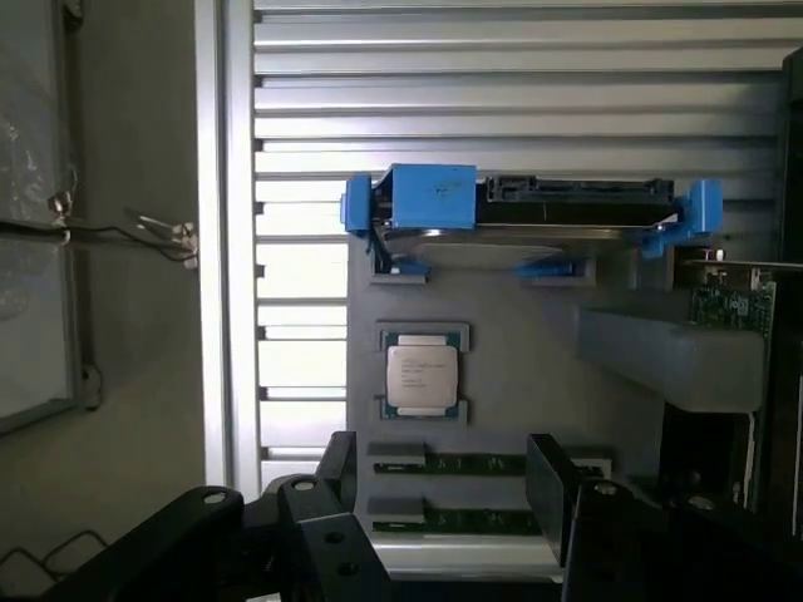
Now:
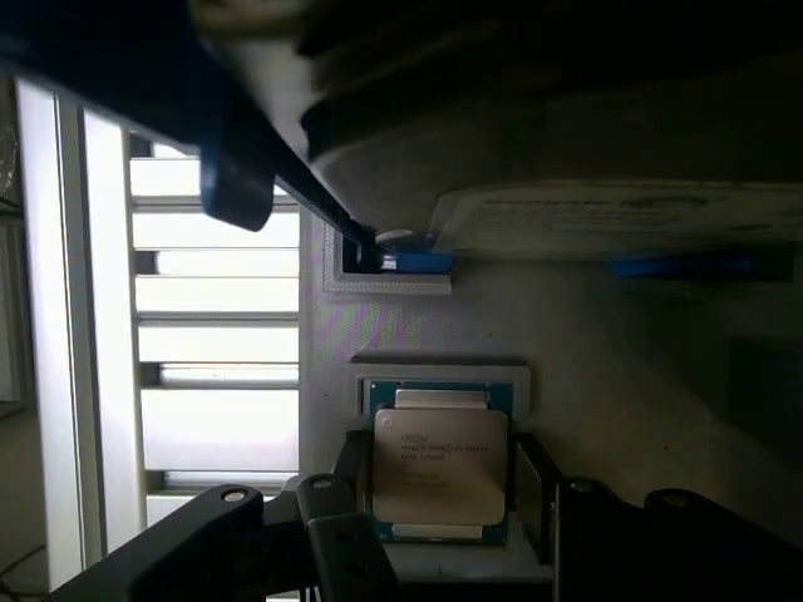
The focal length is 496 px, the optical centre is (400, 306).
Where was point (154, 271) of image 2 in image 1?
[267, 275]
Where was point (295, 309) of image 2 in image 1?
[344, 295]
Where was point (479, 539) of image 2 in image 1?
[444, 415]
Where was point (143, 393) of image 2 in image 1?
[259, 343]
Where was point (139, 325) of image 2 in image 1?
[258, 306]
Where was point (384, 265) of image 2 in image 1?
[392, 271]
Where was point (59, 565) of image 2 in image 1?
[211, 440]
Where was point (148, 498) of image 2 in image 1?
[261, 403]
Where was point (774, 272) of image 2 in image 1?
[580, 271]
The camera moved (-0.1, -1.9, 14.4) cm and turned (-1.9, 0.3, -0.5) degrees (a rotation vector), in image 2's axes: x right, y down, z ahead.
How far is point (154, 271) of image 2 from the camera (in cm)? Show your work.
Same point in image 1: (267, 275)
Lens distortion: small
With the camera's turn undone = (267, 275) rotated by (1.9, -0.3, 0.5) degrees = (264, 257)
Parallax in x = 264 - 154 = 110 px
Pixels from centre = 264 - 400 = -136 px
Depth = (focal length * move right - pixels from centre * move ahead) / parallax = (496 * (-0.1) - (-136) * 14.4) / 110 = (-49.6 - (-1958.4)) / 110 = 1908.8 / 110 = 17.4 cm
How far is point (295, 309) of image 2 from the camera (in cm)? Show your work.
Same point in image 1: (344, 295)
Lens distortion: small
With the camera's turn undone = (344, 295) rotated by (1.9, -0.3, 0.5) degrees = (341, 278)
Parallax in x = 341 - 295 = 46 px
Pixels from centre = 341 - 400 = -59 px
Depth = (focal length * move right - pixels from centre * move ahead) / parallax = (496 * (-0.1) - (-59) * 14.4) / 46 = (-49.6 - (-849.6)) / 46 = 800 / 46 = 17.4 cm
